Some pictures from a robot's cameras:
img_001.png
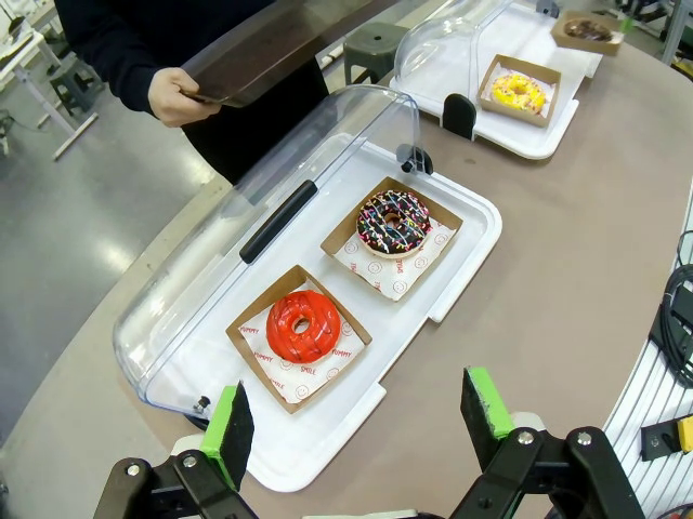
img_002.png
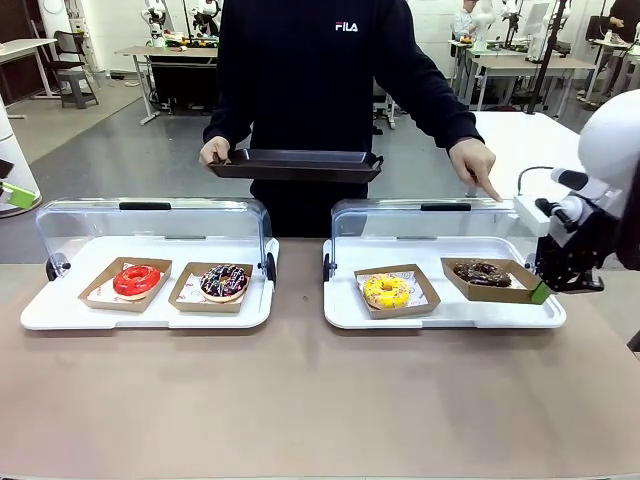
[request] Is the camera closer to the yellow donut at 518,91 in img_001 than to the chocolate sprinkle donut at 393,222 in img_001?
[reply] nope
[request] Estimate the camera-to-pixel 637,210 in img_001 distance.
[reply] It's 18.8 inches away.
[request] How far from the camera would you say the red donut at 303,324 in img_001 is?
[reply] Roughly 18.7 inches.
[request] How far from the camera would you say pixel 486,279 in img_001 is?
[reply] Looks like 19.0 inches.
